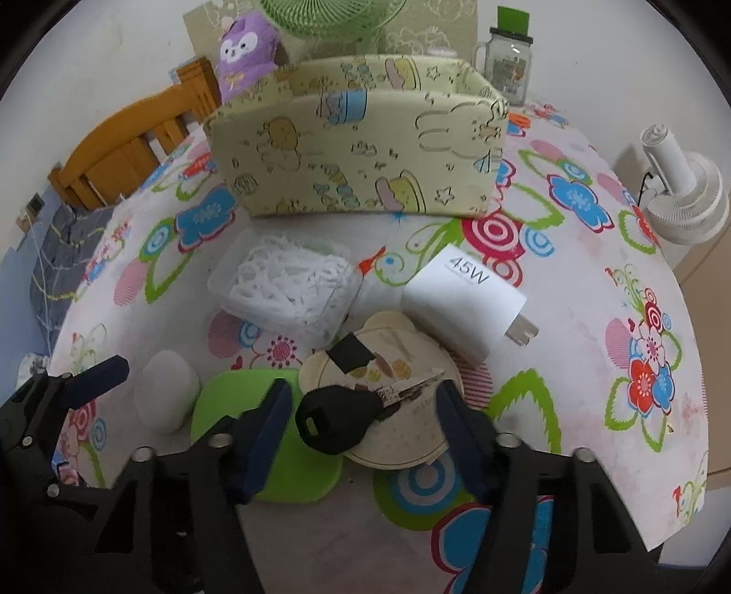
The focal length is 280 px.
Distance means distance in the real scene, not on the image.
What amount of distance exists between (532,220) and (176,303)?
0.296 meters

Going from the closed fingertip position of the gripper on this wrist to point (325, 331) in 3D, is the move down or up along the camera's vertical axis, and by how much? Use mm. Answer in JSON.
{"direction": "up", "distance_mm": 27}

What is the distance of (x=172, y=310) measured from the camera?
7.28 inches

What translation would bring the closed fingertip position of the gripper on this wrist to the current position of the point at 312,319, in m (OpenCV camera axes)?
(-0.029, -0.033, 0.022)

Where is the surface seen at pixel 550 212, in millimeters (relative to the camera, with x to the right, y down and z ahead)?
(164, -88, 196)

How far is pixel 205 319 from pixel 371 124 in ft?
0.547

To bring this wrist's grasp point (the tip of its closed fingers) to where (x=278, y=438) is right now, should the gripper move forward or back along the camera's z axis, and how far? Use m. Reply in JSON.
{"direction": "back", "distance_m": 0.036}

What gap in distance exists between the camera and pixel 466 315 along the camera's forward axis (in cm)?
13.2

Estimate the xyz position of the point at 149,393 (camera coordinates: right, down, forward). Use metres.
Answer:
(-0.136, 0.051, 0.135)

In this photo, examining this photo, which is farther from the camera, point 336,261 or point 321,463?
point 336,261

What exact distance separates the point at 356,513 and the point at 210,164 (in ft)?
1.315

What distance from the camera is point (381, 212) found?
0.206m

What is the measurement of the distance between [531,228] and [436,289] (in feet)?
0.395

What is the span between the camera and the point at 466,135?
5.20 inches

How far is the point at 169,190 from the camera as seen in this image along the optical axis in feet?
0.923

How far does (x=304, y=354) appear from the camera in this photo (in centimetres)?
15.9

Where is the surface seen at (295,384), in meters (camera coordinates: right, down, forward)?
(-0.035, 0.037, 0.141)

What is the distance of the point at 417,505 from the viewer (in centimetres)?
11.4

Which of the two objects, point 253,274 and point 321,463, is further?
point 253,274

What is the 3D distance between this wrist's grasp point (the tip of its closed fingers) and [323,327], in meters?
0.042

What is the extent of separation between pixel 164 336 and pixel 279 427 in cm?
14.5

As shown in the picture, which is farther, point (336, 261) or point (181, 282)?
point (181, 282)

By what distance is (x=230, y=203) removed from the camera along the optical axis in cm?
23.9

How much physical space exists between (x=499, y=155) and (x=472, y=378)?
13.6 centimetres

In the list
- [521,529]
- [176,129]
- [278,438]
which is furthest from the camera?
[176,129]

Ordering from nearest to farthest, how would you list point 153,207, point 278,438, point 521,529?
point 521,529 < point 278,438 < point 153,207

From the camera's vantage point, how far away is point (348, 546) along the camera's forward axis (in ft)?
0.347
